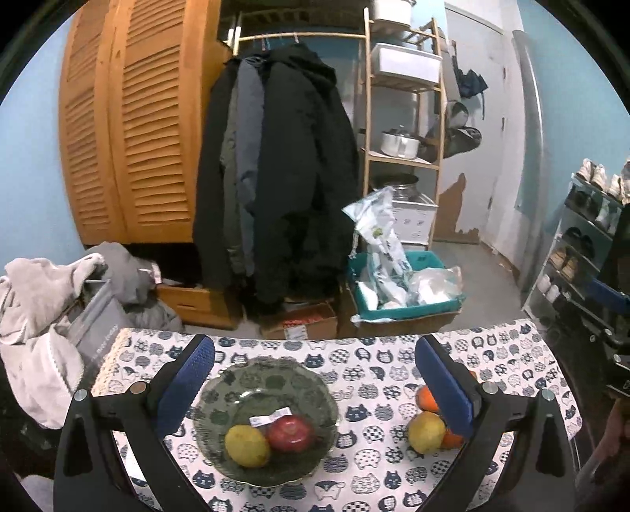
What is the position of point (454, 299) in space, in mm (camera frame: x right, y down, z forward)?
(432, 102, 643)

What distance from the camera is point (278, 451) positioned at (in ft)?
0.950

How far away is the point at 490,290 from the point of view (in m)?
1.254

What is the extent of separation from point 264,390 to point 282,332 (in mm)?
399

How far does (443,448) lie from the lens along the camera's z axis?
0.290m

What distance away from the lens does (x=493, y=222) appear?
1.575m

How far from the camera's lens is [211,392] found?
0.387 m

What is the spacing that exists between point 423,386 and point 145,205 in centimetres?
95.9

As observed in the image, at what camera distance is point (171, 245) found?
3.013 ft

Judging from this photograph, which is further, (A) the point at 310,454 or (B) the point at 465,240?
(B) the point at 465,240

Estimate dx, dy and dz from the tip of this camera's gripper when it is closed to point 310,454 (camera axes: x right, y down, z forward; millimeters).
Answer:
(-4, 268, 172)

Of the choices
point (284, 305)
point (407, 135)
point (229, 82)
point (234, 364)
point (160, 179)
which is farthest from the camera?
point (284, 305)

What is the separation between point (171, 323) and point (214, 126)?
30.09 inches

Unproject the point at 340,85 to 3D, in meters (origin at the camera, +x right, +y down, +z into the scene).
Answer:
(0.118, -0.798, 0.847)

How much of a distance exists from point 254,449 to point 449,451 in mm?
335

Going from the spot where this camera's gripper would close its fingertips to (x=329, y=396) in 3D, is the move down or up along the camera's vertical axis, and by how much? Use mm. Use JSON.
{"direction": "down", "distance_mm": 179}

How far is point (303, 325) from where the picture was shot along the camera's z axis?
2.718 ft

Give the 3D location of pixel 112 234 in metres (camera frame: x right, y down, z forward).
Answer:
(-0.811, -0.126, 0.721)

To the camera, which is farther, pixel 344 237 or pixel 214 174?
pixel 344 237

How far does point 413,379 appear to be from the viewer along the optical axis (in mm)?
426

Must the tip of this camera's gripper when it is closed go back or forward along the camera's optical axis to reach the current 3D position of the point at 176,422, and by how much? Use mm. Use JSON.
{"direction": "back", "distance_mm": 66}

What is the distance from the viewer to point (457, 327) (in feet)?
3.397

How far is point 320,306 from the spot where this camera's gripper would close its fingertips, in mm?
812

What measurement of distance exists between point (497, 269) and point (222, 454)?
1954 mm

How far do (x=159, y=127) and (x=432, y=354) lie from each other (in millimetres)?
818

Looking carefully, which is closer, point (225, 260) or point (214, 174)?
point (214, 174)

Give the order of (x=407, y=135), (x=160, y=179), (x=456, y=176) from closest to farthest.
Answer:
(x=160, y=179), (x=407, y=135), (x=456, y=176)
